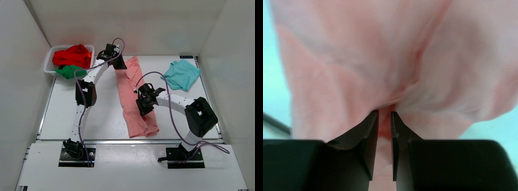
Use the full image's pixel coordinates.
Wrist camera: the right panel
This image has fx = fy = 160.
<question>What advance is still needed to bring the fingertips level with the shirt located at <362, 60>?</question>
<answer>38 millimetres along the approach axis.</answer>
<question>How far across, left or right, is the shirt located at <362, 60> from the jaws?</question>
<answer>20 millimetres to the left.</answer>
